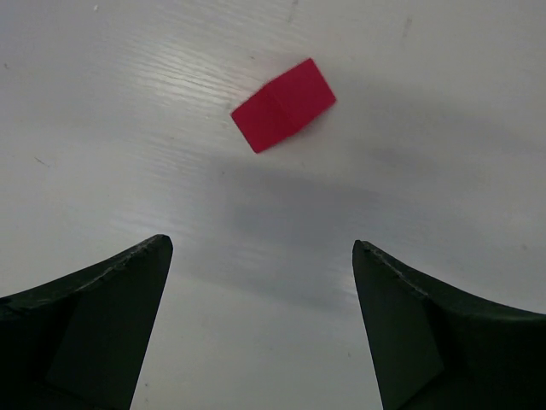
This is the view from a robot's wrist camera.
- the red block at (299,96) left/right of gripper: Right
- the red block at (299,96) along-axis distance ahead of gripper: 8 cm
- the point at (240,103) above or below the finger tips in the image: Above
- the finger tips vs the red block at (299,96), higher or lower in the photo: Lower
